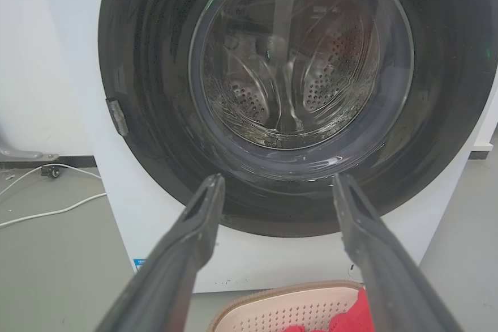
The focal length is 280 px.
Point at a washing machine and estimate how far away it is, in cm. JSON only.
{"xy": [272, 77], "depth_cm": 43.6}
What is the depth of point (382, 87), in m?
0.43
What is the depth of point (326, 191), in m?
0.44
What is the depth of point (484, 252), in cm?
77.4
